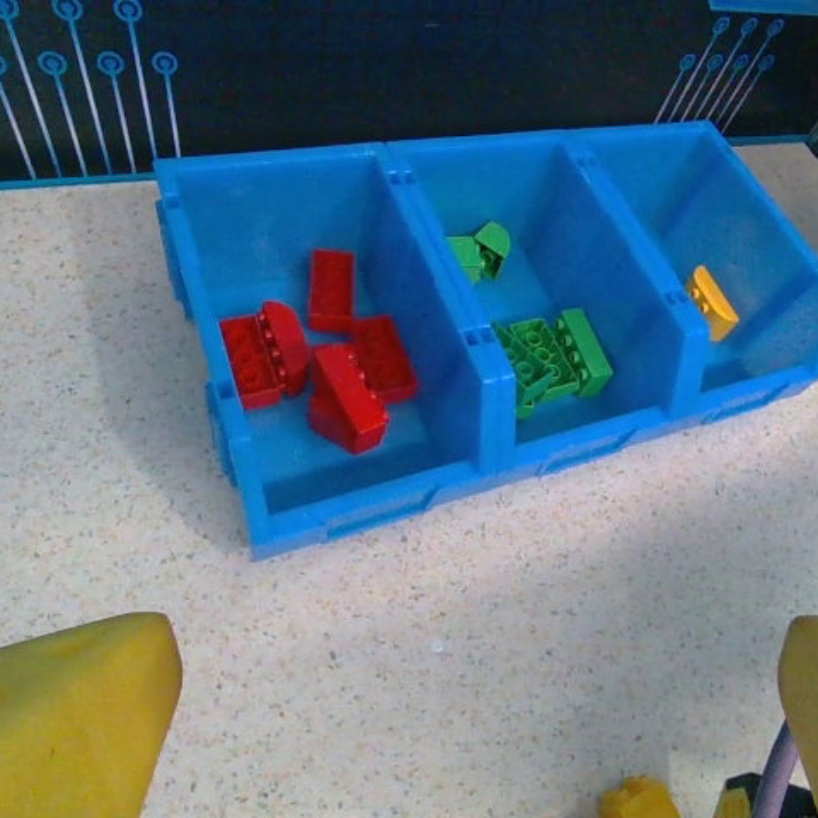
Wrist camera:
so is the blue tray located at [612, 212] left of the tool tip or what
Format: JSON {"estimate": false}
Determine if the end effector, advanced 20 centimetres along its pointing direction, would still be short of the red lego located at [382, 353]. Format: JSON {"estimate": true}
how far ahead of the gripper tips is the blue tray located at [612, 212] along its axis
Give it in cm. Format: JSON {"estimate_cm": 43.3}
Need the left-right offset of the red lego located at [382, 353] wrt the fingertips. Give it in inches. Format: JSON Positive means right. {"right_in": -2.7}
